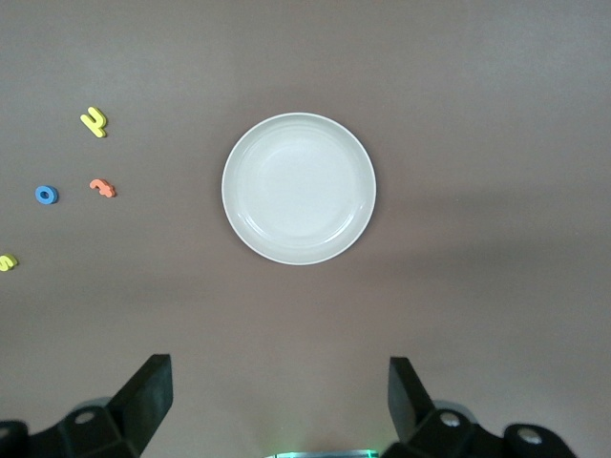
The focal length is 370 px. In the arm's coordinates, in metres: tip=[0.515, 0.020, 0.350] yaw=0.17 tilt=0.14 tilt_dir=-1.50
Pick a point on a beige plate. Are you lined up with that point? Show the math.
Beige plate: at (299, 189)
Spot straight below the gripper: (300, 209)
Offset right in the picture ~ -0.001 m
Offset up in the picture ~ 0.028 m
Picture right, in the arm's axes = (cos(yaw), sin(yaw)) = (cos(0.17), sin(0.17)) = (0.986, 0.169)
Picture up, in the arm's axes = (-sin(yaw), cos(yaw)) = (-0.169, 0.986)
Move = offset right * picture right + offset up * picture up = -0.001 * (0.986, 0.169) + 0.028 * (-0.169, 0.986) = (-0.006, 0.027) m
Goal = tip + move = (0.515, 0.020) + (-0.006, 0.027) = (0.509, 0.047) m
Distance to move = sqrt((-0.006)**2 + 0.027**2) = 0.028 m
Lined up (within 0.02 m)? 0.028 >= 0.02, so no
